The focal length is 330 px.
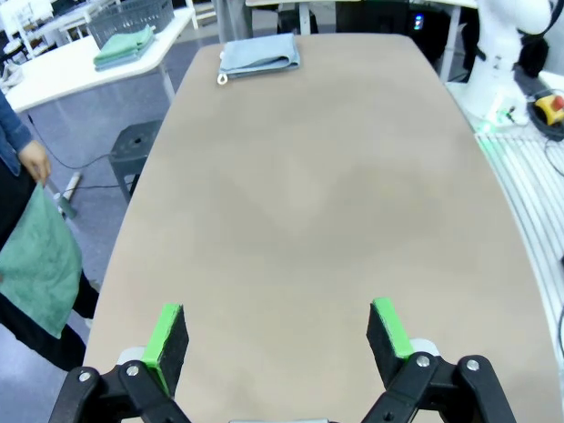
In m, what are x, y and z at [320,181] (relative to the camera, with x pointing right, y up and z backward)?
(0.057, 0.044, -0.484)

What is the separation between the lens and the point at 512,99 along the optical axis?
2.269 ft

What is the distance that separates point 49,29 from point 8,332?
325.5 centimetres

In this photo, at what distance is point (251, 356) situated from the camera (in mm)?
337

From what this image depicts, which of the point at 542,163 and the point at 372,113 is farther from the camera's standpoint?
the point at 542,163

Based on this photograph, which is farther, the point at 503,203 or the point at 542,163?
the point at 542,163

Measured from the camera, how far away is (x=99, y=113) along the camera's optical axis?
7.917 ft

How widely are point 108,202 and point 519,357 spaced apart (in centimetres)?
198.9

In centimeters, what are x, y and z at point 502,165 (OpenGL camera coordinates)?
(52.8, 11.4, -66.3)

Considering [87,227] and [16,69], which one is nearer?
[16,69]

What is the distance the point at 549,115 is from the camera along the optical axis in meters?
0.71

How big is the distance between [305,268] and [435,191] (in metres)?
0.23

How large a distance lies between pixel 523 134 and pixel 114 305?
1.01 metres

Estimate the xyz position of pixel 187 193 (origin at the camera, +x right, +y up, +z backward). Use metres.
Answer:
(-0.145, 0.028, -0.496)

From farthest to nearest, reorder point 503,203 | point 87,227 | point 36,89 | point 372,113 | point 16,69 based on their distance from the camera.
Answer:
point 87,227, point 16,69, point 36,89, point 372,113, point 503,203

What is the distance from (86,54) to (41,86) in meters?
0.23

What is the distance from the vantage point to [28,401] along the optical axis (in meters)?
1.03

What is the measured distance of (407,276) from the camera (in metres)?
0.38

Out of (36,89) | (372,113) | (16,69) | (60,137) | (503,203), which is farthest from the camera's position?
(60,137)

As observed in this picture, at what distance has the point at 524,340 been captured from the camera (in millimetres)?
302

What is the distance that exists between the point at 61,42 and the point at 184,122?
4.39 meters

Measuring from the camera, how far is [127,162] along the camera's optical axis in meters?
1.32

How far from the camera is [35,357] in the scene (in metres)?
1.18
